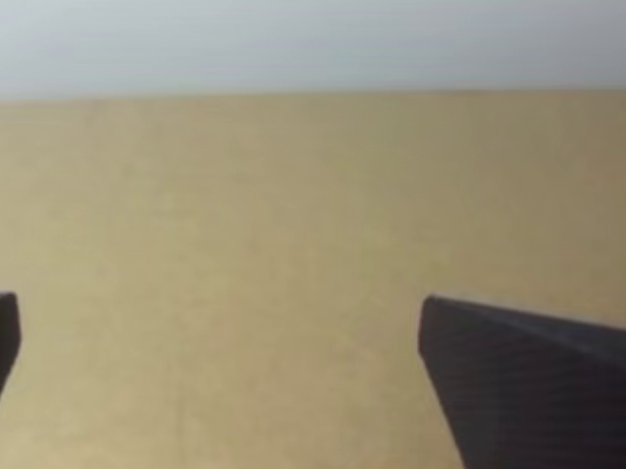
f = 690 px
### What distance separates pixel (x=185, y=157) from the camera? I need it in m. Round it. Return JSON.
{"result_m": 0.47}

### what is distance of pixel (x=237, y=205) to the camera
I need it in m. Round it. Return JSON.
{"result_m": 0.42}

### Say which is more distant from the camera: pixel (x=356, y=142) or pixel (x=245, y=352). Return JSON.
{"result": "pixel (x=356, y=142)"}

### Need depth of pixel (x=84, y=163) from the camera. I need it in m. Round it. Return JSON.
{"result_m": 0.45}

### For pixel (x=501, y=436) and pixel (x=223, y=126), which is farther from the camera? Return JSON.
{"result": "pixel (x=223, y=126)"}

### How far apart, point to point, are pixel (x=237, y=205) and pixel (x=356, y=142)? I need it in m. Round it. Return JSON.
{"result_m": 0.13}

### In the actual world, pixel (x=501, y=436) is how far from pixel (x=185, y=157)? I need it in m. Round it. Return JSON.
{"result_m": 0.41}

